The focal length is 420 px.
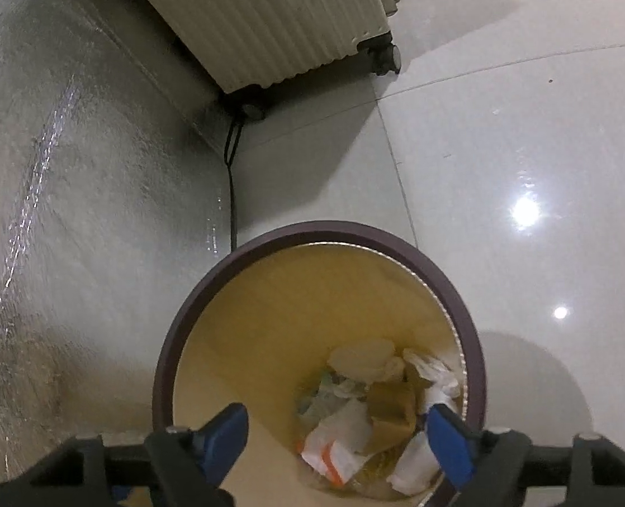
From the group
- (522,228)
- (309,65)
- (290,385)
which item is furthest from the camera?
(309,65)

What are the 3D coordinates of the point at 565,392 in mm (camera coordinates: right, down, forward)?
(293, 154, 399)

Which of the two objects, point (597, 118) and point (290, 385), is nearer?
point (290, 385)

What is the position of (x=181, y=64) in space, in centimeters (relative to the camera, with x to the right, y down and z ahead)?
(-23.7, -34.6, 67.2)

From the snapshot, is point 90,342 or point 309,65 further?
point 309,65

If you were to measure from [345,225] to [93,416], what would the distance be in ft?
0.914

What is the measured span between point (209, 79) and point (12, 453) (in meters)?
0.725

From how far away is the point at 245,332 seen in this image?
0.376 metres

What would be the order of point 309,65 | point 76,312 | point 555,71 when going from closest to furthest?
point 76,312 < point 555,71 < point 309,65

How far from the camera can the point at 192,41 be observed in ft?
2.150

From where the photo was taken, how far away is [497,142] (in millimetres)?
583

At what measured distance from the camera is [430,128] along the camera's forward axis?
0.643 metres

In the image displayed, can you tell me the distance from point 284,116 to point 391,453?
25.08 inches

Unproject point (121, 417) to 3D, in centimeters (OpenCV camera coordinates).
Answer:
(-19.0, 15.3, 35.2)

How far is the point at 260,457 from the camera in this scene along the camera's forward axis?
1.245ft

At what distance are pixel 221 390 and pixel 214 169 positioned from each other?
16.71 inches

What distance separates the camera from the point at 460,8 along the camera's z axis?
30.21 inches

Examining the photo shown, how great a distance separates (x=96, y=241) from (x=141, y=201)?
100 mm

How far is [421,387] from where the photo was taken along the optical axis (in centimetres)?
43.5

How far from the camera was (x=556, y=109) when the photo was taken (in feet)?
1.854

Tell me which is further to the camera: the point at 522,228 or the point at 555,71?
the point at 555,71

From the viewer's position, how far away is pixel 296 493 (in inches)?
14.47

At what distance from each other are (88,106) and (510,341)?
22.92 inches
